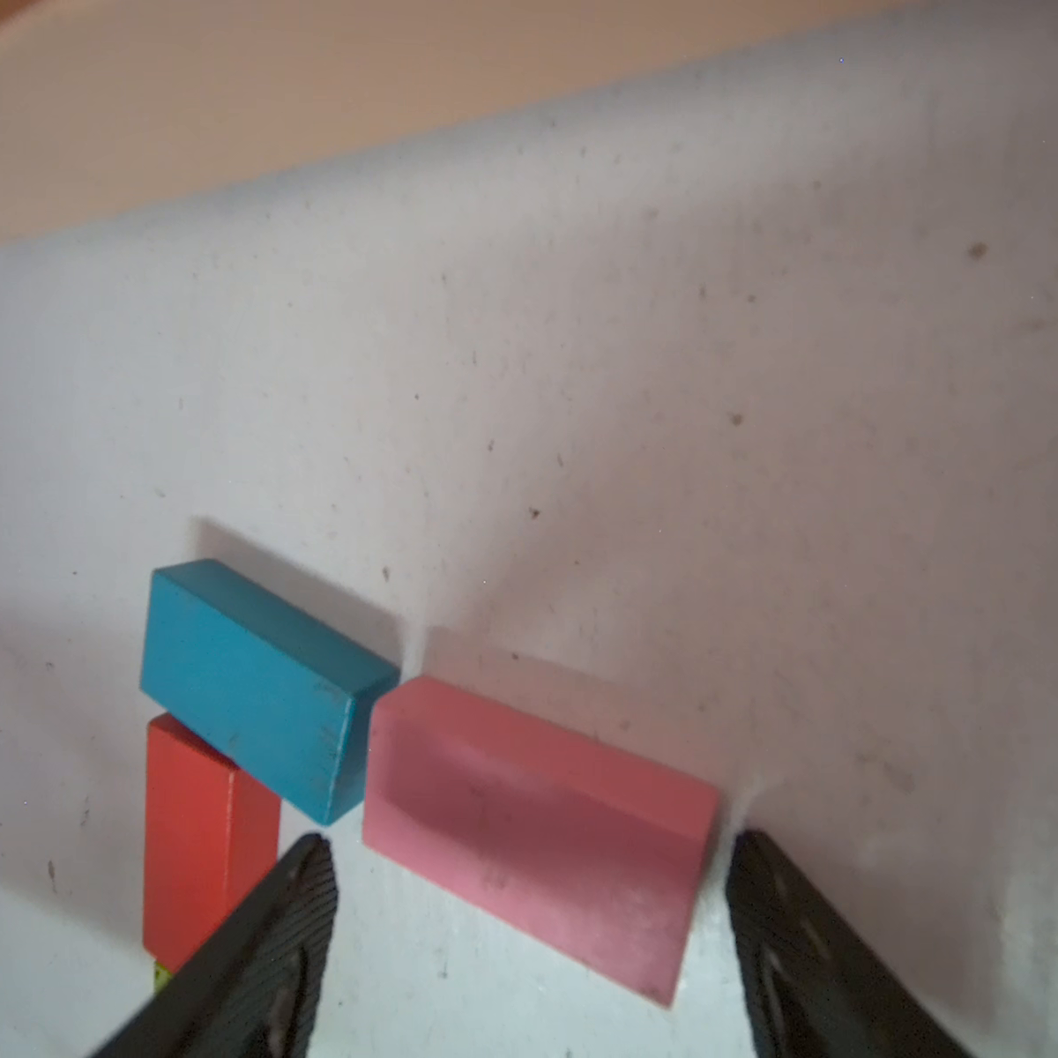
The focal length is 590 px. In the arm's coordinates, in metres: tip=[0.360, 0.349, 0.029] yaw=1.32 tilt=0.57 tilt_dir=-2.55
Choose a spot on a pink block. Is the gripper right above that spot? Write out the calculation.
Pink block: at (538, 825)
Going straight down, the gripper lands at: (551, 857)
Offset right in the image ≈ -0.002 m
Offset up in the image ≈ 0.005 m
Image right, in the arm's axes = (cos(yaw), sin(yaw)) = (cos(1.32), sin(1.32)) = (0.248, 0.969)
Image up, in the arm's axes = (-sin(yaw), cos(yaw)) = (-0.969, 0.248)
Move = offset right × image right + offset up × image up = -0.002 × (0.248, 0.969) + 0.005 × (-0.969, 0.248) = (-0.005, -0.001) m
New position = tip + move = (0.360, 0.349) + (-0.005, -0.001) = (0.355, 0.348) m
Length of the move = √((-0.005)² + (-0.001)²) = 0.005 m
Lined up (within 0.02 m)? 0.005 < 0.02, so yes
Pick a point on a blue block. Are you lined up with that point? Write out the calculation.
Blue block: at (249, 679)
Going straight down, the gripper lands at: (551, 857)
Offset right in the image ≈ -0.068 m
Offset up in the image ≈ 0.018 m
Image right, in the arm's axes = (cos(yaw), sin(yaw)) = (cos(1.32), sin(1.32)) = (0.248, 0.969)
Image up, in the arm's axes = (-sin(yaw), cos(yaw)) = (-0.969, 0.248)
Move = offset right × image right + offset up × image up = -0.068 × (0.248, 0.969) + 0.018 × (-0.969, 0.248) = (-0.034, -0.061) m
New position = tip + move = (0.360, 0.349) + (-0.034, -0.061) = (0.326, 0.288) m
Length of the move = √((-0.034)² + (-0.061)²) = 0.070 m
Lined up (within 0.02 m)? 0.070 ≥ 0.02, so no
